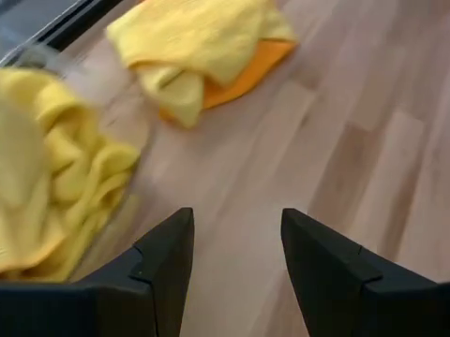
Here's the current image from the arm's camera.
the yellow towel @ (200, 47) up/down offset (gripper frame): up: 2.7 in
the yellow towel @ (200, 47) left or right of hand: left
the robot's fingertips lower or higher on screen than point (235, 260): higher
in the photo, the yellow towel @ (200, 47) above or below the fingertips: above
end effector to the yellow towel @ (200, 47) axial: 8.9 in
